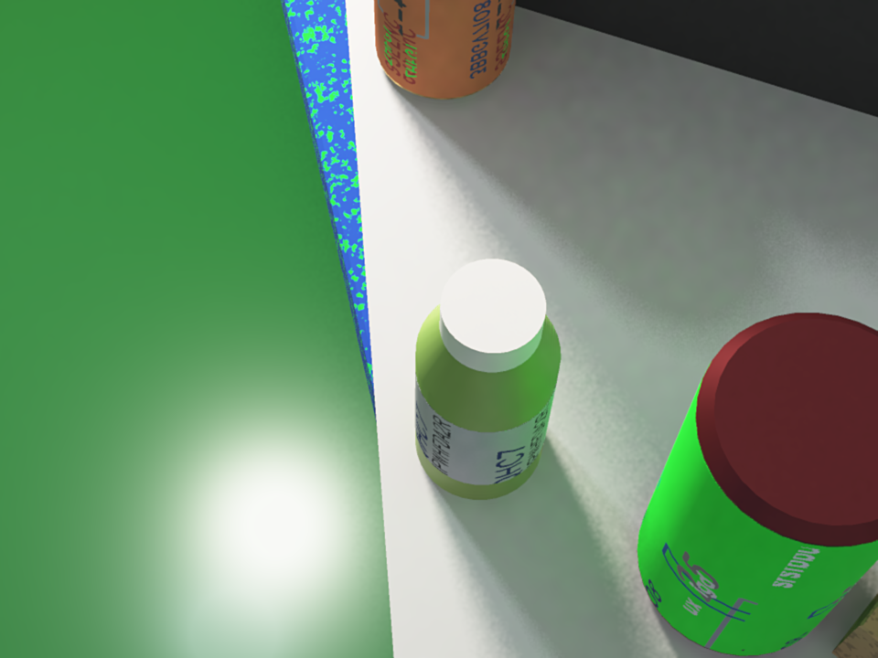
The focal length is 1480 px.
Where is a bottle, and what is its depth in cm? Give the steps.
Pixel: (485, 380)
Edge pixels: (415, 379), (557, 379)
Apparent size = 557 - 415 = 142 px
True size ≈ 4.2 cm
Depth = focal length × true size / apparent size = 1480 × 4.2 / 142 = 43.8 cm
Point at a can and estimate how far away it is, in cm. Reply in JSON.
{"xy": [768, 487], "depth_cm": 37.5}
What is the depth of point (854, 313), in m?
0.535
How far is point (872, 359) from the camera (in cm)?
39.1
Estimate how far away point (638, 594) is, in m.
0.488
